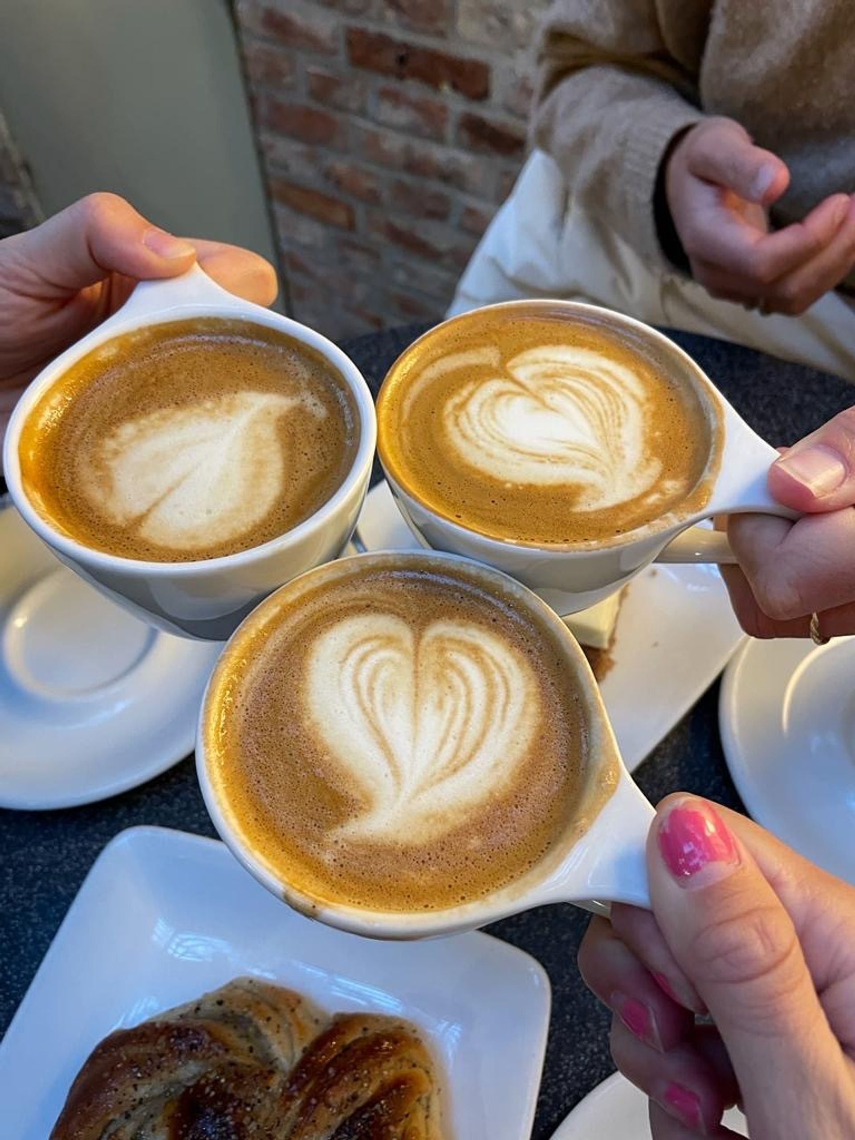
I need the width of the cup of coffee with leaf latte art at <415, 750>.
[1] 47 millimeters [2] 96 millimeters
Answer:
[2] 96 millimeters
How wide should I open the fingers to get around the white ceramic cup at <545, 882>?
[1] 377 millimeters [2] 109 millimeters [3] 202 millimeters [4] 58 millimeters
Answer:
[2] 109 millimeters
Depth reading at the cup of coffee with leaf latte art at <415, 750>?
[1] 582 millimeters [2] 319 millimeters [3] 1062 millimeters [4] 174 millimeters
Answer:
[2] 319 millimeters
